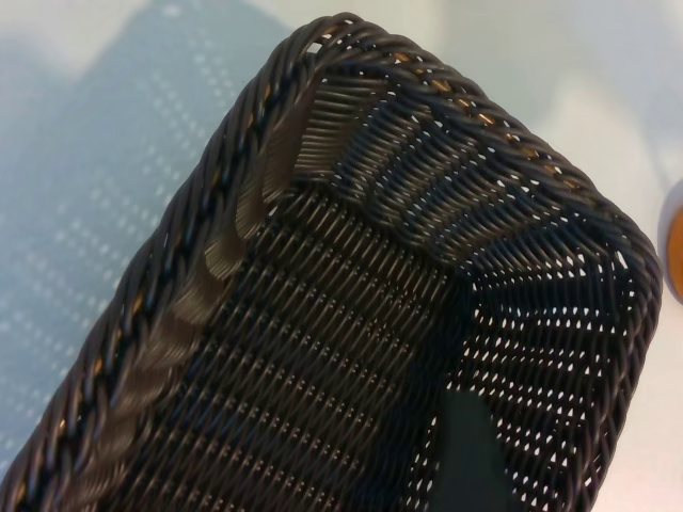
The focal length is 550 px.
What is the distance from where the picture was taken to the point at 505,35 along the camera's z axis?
0.895 feet

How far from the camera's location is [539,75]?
279 millimetres

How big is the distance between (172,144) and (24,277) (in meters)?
0.07

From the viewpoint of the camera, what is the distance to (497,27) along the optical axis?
271mm

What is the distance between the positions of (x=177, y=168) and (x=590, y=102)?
214mm

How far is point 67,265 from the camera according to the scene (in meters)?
0.19

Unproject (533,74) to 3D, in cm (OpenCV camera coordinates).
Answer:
(9.3, -8.3, 27.7)

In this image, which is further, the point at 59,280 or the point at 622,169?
the point at 622,169

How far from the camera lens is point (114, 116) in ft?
0.65

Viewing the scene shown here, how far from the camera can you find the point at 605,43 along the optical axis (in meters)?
0.30

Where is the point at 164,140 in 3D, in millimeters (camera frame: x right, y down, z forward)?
(-68, -37, 206)

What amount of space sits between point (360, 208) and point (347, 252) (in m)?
0.02

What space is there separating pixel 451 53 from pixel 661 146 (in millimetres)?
142

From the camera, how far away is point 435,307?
0.794ft

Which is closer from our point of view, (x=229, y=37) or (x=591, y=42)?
(x=229, y=37)

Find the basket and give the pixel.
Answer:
(448, 80)

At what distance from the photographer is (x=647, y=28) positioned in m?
0.32
